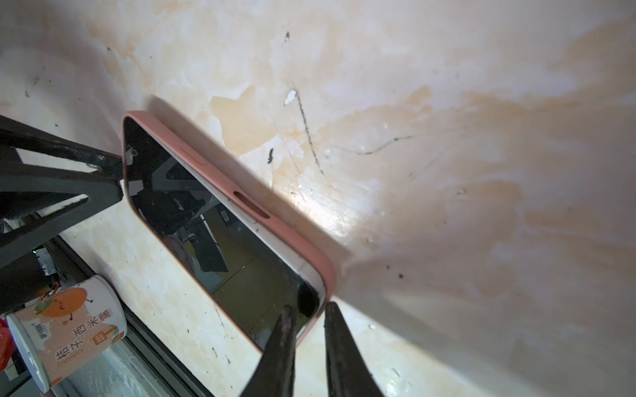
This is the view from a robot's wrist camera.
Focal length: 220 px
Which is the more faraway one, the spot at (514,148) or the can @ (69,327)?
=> the can @ (69,327)
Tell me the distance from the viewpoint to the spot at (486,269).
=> 74 millimeters
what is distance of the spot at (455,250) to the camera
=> 77 millimeters
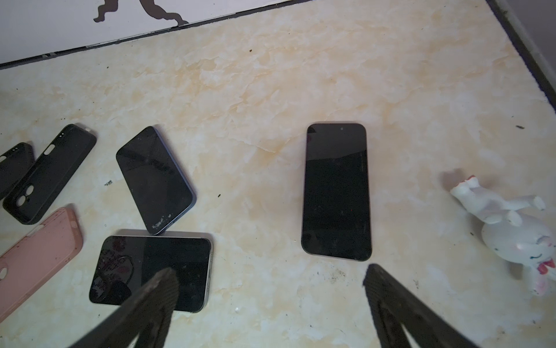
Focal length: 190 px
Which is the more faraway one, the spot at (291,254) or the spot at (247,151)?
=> the spot at (247,151)
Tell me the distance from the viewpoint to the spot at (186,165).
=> 276 millimeters
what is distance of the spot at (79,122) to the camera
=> 348 millimeters
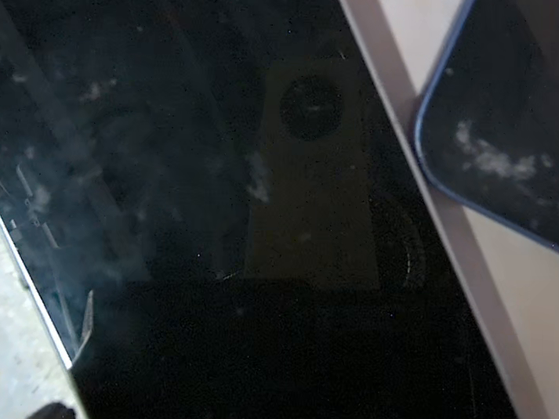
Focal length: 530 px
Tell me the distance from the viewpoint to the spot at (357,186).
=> 98 millimeters
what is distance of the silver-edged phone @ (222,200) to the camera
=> 100 millimeters
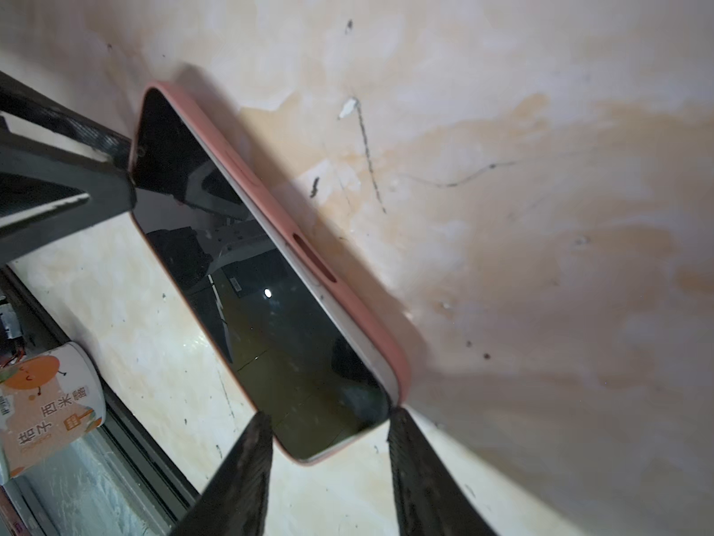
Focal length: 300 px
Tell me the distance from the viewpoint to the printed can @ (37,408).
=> 197 millimeters
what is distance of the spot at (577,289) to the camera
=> 79 millimeters
